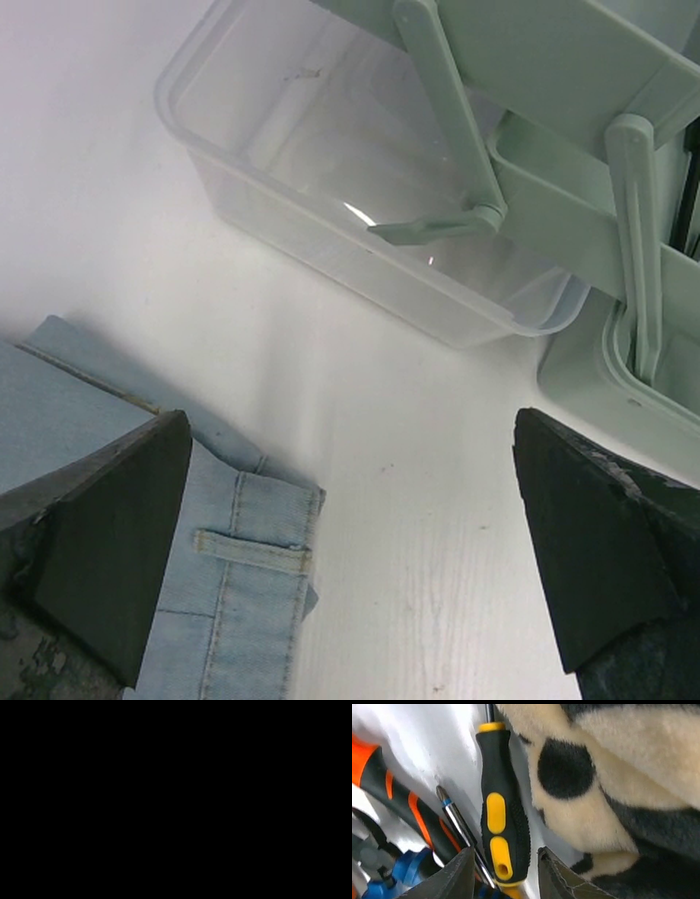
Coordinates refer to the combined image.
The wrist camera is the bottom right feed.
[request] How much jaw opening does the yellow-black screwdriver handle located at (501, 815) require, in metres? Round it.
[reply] About 0.02 metres across.
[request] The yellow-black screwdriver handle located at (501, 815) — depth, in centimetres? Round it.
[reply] Estimated at 17 centimetres.
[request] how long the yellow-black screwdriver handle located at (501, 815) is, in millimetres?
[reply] It's about 99 millimetres long.
